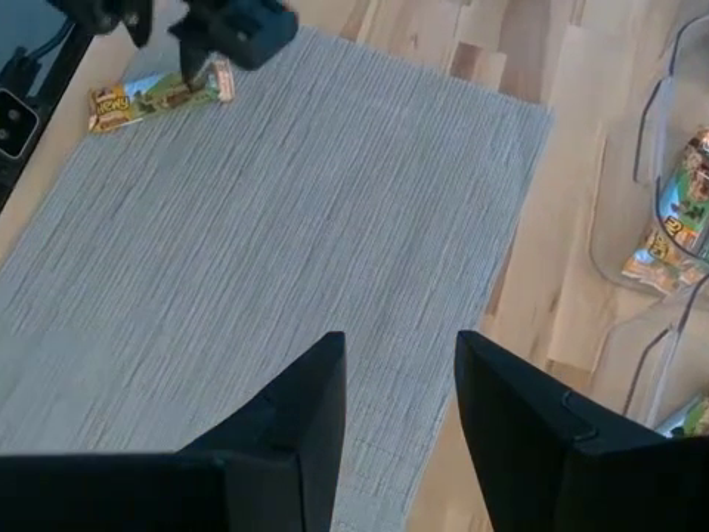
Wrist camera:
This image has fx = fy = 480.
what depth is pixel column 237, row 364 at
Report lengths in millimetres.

359 mm

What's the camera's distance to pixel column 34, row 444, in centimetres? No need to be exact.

35 cm

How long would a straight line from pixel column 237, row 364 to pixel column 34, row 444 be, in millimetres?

157 mm

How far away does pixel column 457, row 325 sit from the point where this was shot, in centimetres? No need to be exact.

36 cm

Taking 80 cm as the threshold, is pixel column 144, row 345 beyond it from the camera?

no

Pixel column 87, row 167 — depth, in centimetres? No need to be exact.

40 cm

